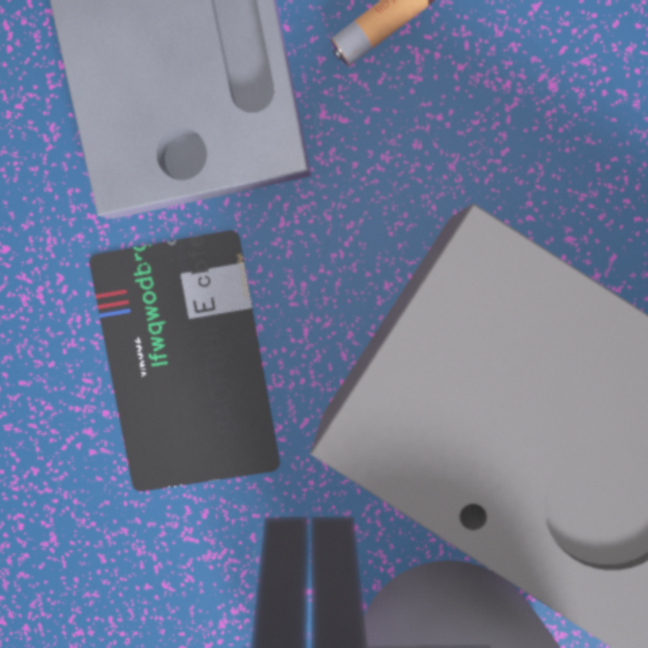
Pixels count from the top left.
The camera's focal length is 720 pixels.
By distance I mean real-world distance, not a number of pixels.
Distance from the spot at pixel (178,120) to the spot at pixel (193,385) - 0.090m
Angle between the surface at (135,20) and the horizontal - 0°
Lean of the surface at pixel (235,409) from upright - 90°
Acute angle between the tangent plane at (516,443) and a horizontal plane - 0°
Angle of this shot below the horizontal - 84°
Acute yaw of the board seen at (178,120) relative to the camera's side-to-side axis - 79°
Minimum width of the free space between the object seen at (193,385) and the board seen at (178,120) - 0.011m
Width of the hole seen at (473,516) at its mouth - 0.008m
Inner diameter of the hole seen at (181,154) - 0.017m
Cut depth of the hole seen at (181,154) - 0.010m
